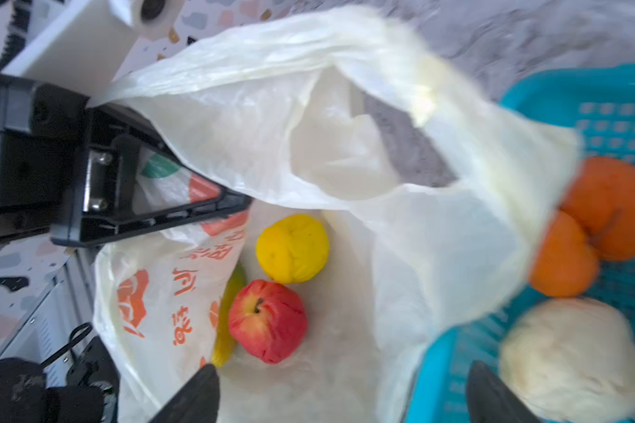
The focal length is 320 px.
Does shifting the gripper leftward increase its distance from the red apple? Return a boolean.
false

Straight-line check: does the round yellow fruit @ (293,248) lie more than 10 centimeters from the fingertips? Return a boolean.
true

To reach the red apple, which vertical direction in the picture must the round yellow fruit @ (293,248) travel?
down

